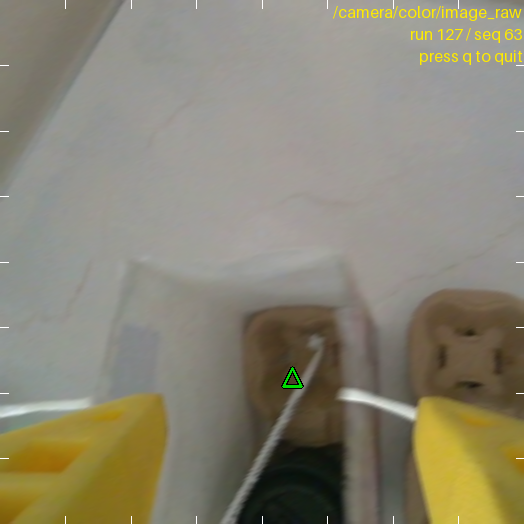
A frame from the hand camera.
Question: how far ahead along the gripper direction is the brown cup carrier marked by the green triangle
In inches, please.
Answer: 9.4 inches

